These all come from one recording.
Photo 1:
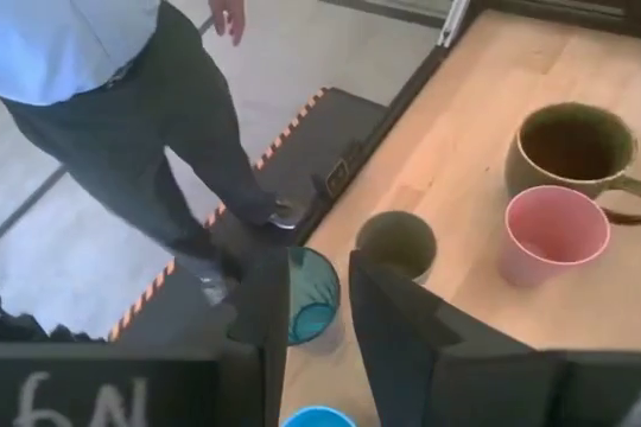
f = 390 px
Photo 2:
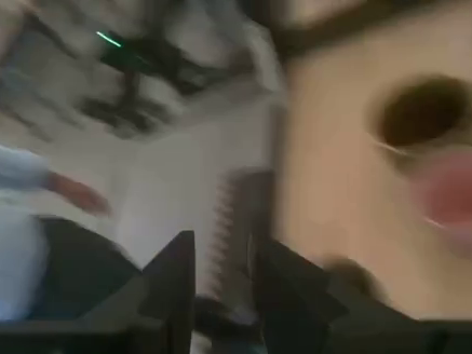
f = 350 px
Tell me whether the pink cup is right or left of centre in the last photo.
right
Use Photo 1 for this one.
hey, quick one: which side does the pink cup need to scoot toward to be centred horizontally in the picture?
left
